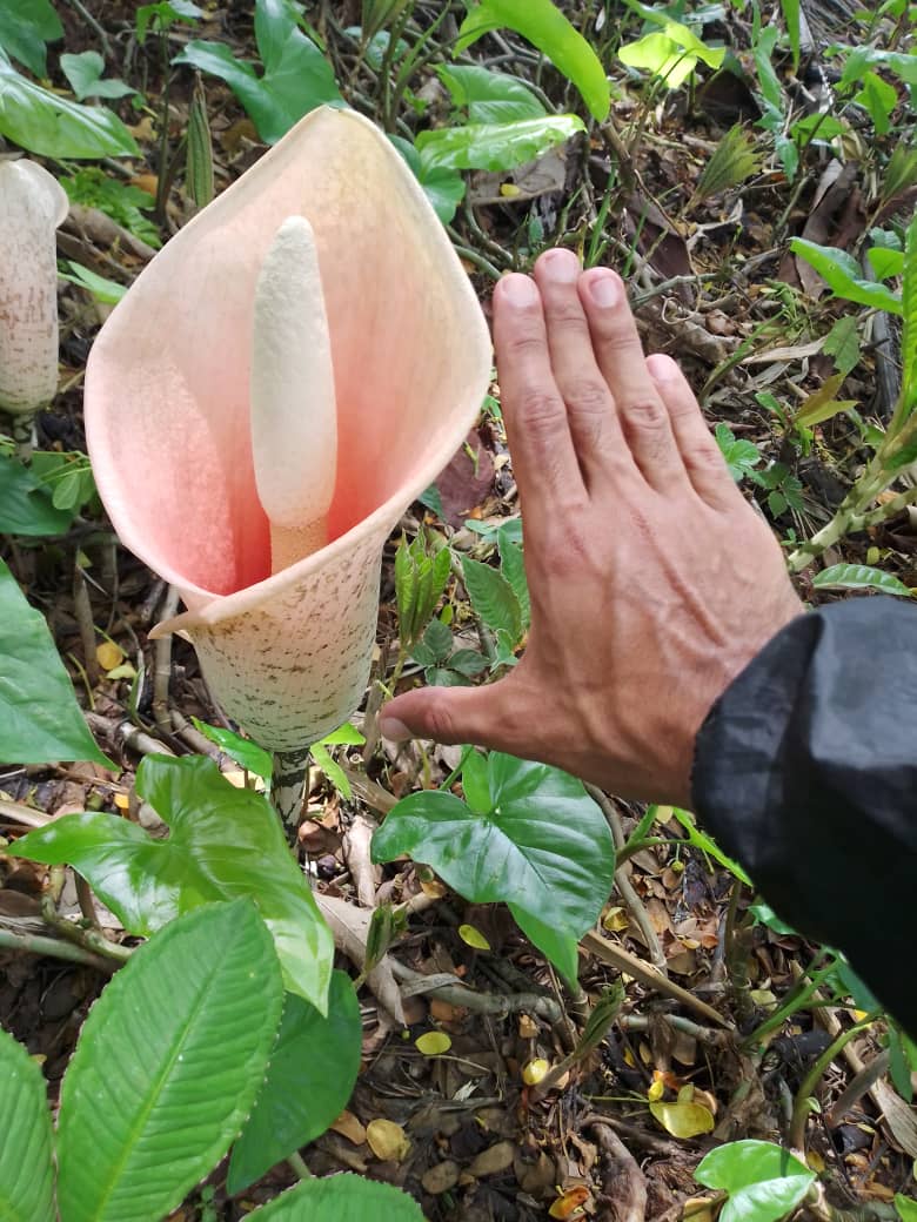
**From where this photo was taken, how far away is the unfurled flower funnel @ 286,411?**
roughly 42cm

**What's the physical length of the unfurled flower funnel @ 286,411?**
roughly 21cm

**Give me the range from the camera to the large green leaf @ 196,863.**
roughly 46cm

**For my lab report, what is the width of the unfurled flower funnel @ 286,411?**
roughly 13cm

